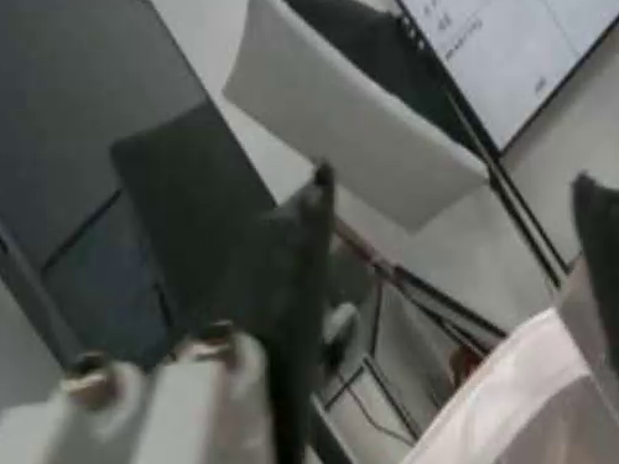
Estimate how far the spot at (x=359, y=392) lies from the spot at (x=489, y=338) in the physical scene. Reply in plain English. The estimated distance from the spot at (x=359, y=392) to the spot at (x=489, y=338) is 1.16 meters.
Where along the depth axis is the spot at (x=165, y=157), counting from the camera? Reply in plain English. The spot at (x=165, y=157) has a depth from the camera of 1.11 meters.
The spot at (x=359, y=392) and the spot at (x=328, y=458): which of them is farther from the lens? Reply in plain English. Of the two, the spot at (x=359, y=392) and the spot at (x=328, y=458), the farther is the spot at (x=359, y=392).
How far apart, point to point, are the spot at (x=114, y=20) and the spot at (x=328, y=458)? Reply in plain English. Taking depth into account, the spot at (x=114, y=20) and the spot at (x=328, y=458) are 0.83 meters apart.
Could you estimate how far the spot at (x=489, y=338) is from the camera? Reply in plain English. The depth of the spot at (x=489, y=338) is 2.79 meters.
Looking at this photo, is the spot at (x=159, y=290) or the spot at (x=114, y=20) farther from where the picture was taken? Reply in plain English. In this photo, of the spot at (x=159, y=290) and the spot at (x=114, y=20), the more distant one is the spot at (x=114, y=20).
